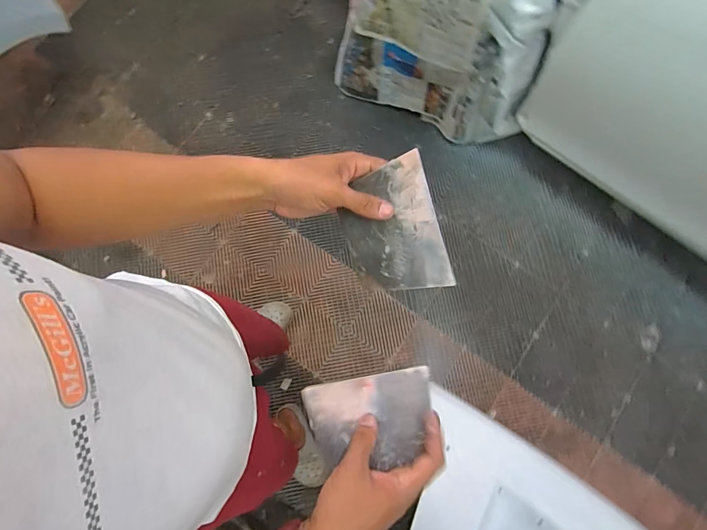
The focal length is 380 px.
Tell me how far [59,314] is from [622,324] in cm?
178.7

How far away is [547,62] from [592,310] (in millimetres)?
940

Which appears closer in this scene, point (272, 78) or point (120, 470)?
point (120, 470)

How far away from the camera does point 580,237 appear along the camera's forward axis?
4.902 feet

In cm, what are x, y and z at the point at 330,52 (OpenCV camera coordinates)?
(-9.7, -89.6, 158.7)

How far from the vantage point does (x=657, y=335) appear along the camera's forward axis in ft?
4.824

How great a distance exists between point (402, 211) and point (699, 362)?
1.656 m

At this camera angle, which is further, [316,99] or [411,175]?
[316,99]

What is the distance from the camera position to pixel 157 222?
38.7 centimetres

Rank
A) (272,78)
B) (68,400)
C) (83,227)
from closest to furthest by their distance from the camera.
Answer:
(68,400) → (83,227) → (272,78)

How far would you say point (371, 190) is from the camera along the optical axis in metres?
0.401

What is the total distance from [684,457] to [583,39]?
57.93 inches

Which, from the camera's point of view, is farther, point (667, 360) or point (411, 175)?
point (667, 360)

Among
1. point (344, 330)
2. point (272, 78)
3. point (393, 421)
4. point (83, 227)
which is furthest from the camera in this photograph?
point (272, 78)

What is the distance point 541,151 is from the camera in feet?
4.773

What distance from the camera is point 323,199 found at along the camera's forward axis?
374 mm

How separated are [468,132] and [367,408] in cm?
132.8

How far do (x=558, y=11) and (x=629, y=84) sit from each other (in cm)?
30.4

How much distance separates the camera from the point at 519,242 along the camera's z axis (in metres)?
1.526

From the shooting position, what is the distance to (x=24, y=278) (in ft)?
0.729

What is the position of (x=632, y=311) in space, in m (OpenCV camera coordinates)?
(1.095, 0.183, 1.490)

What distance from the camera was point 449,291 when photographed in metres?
1.482

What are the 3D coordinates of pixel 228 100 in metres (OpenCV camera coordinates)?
(-0.539, -0.707, 1.618)
